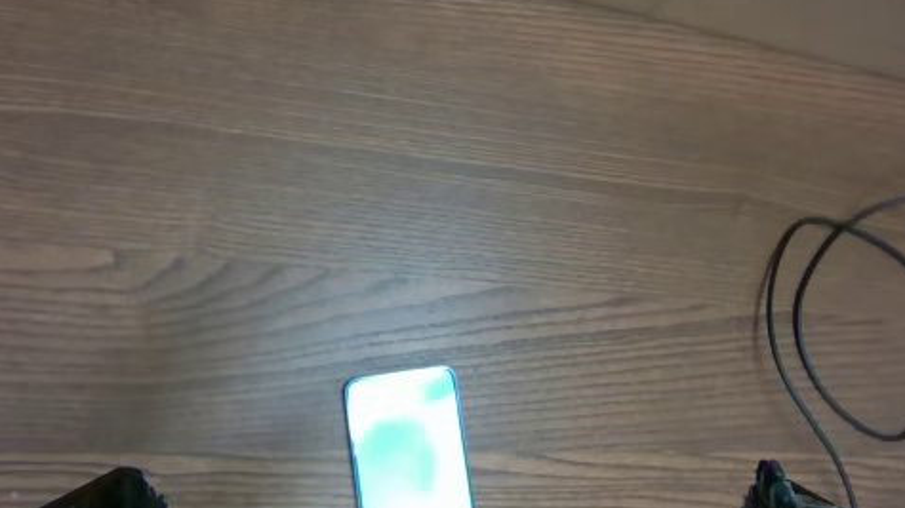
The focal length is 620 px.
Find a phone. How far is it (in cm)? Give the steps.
Position in the image: (402, 406)
Edges: (360, 504), (469, 488)
Size in the image = sqrt((469 - 360)**2 + (504 - 488)**2) = 110 px
Real size ~ 7.3 cm
Distance from the camera = focal length * real size / size in the image = 620 * 7.3 / 110 = 41.1 cm
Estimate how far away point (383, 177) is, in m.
0.449
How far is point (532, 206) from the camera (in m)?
0.481
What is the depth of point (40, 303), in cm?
36.8
